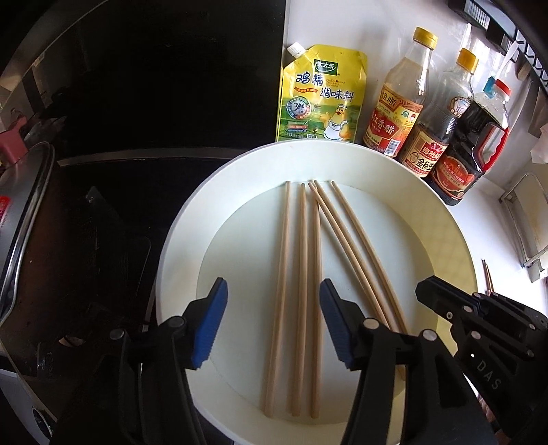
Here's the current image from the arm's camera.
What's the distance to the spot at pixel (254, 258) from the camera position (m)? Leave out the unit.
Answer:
0.196
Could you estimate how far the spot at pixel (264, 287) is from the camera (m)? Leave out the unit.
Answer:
0.183
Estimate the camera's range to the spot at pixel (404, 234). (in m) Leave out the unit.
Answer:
0.220
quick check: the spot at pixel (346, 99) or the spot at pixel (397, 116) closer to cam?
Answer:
spot at pixel (397, 116)
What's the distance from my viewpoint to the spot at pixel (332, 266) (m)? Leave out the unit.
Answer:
0.196
